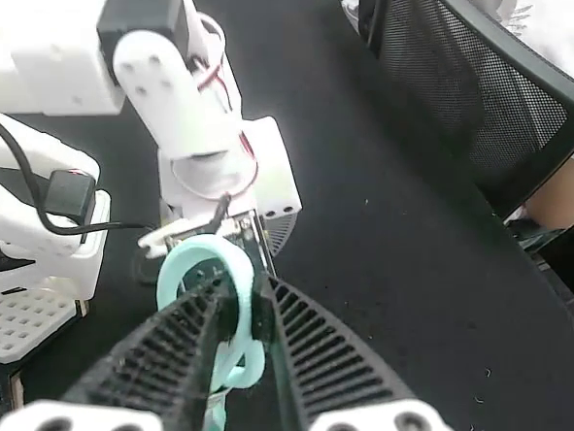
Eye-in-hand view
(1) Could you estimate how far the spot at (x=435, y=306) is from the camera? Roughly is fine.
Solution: about 45 cm
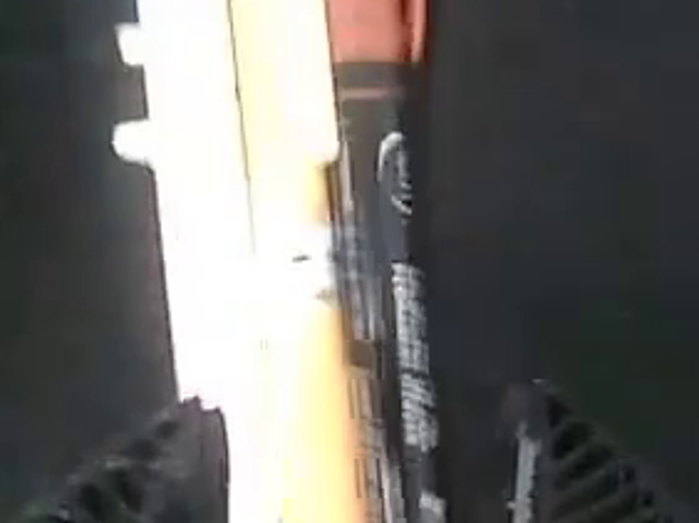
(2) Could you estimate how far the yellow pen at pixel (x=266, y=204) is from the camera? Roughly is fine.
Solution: about 15 cm
